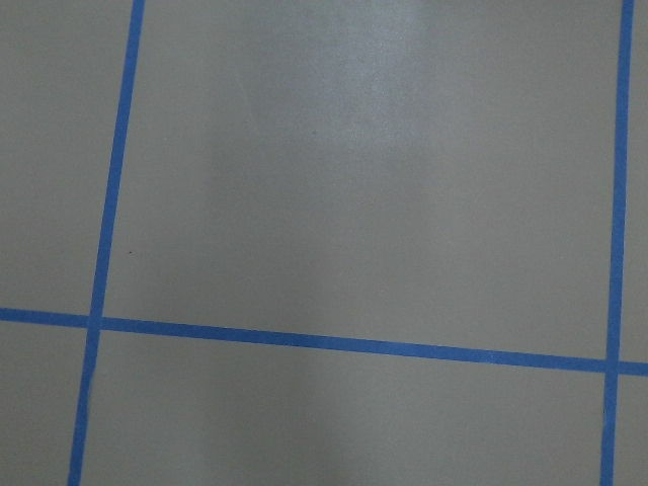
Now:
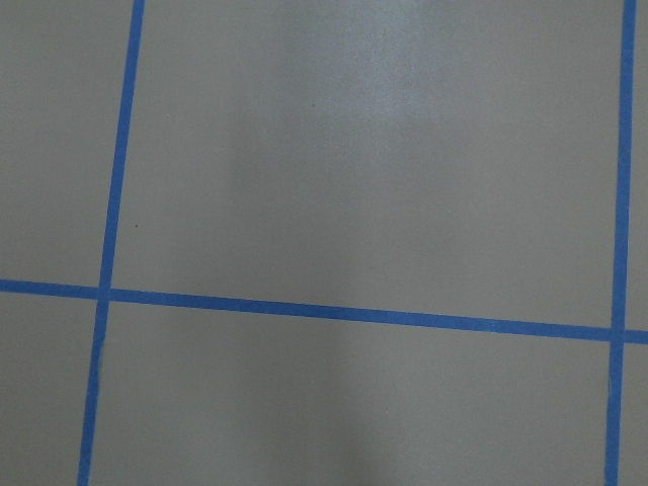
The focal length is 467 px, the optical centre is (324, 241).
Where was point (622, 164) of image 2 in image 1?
[617, 197]
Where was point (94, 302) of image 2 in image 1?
[85, 331]
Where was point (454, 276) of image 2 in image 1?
[453, 307]
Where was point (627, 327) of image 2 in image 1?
[621, 359]
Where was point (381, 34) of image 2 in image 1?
[382, 63]
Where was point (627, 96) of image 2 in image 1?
[622, 131]
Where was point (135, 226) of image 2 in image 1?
[128, 252]
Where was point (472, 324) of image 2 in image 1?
[471, 355]
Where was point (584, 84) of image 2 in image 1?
[581, 118]
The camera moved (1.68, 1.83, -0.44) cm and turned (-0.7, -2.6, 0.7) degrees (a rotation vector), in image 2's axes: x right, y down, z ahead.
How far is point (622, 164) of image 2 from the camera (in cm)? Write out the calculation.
Same point in image 1: (617, 197)
Lens distortion: small
Corrected for the turn = (617, 197) rotated by (0.7, 2.6, -0.7) degrees = (647, 186)
Parallax in x = 647 - 622 = 25 px
Pixels from centre = 647 - 324 = 323 px
Depth = (focal length * move right - pixels from centre * move ahead) / parallax = (467 * 1.68 - 323 * (-0.44)) / 25 = (784.56 - (-142.12)) / 25 = 926.68 / 25 = 37.1 cm
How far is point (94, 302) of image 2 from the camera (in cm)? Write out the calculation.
Same point in image 1: (85, 331)
Lens distortion: small
Corrected for the turn = (85, 331) rotated by (0.7, 2.6, -0.7) degrees = (113, 326)
Parallax in y = 326 - 302 = 24 px
Pixels from centre = 326 - 241 = 85 px
Depth = (focal length * move down - pixels from centre * move ahead) / parallax = (467 * 1.83 - 85 * (-0.44)) / 24 = (854.61 - (-37.4)) / 24 = 892.01 / 24 = 37.2 cm
